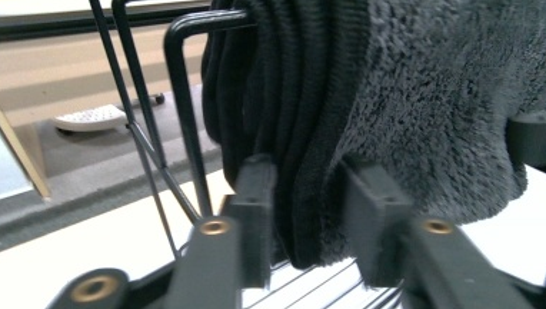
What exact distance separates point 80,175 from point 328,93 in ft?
5.11

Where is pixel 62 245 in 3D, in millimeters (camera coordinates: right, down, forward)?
(-242, 104, 354)

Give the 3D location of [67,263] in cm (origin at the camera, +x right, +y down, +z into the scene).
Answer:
(-22.1, 11.8, 33.3)

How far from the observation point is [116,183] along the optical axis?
1348mm

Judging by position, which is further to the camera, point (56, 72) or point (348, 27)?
point (56, 72)

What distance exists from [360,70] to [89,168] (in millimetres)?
1584

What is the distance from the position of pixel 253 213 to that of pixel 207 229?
13 mm

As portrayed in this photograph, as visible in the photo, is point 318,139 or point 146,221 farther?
point 146,221

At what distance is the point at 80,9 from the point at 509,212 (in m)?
1.24

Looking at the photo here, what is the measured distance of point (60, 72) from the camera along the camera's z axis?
1106mm

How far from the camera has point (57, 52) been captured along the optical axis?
1075mm

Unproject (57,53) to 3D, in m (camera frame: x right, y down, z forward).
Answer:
(-0.742, -0.348, 1.076)

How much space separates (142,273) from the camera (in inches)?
12.26

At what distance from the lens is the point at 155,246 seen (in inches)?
13.51

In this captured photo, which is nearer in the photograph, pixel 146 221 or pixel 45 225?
pixel 146 221

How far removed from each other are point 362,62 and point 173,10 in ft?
3.07

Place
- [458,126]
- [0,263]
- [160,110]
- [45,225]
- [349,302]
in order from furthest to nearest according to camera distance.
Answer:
[160,110] → [45,225] → [0,263] → [349,302] → [458,126]

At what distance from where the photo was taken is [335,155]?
0.10 metres

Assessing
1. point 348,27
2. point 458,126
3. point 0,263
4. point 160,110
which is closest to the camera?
point 348,27

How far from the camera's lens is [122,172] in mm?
1408

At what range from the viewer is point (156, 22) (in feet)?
2.93

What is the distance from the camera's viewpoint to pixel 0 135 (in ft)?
3.53
